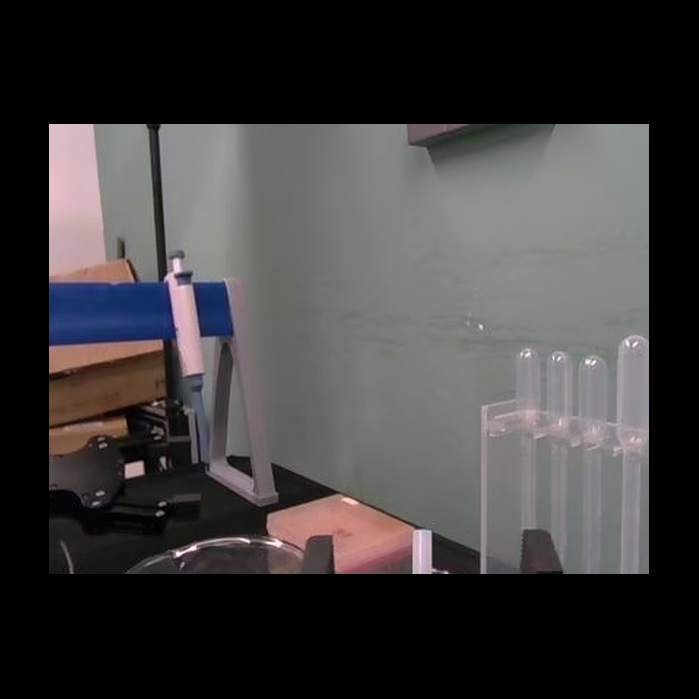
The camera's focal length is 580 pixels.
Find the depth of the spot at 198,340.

66.4 cm.

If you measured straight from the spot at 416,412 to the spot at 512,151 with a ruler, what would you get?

45.6 cm.

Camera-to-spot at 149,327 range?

65.9 cm.

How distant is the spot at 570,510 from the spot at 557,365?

45.2 cm.

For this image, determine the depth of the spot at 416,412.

100.2 cm.

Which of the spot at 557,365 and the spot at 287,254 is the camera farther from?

The spot at 287,254.

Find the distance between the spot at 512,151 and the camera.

78.9 cm.

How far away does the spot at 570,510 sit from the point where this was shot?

67.6 cm.

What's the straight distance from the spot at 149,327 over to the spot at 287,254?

68.3 cm.

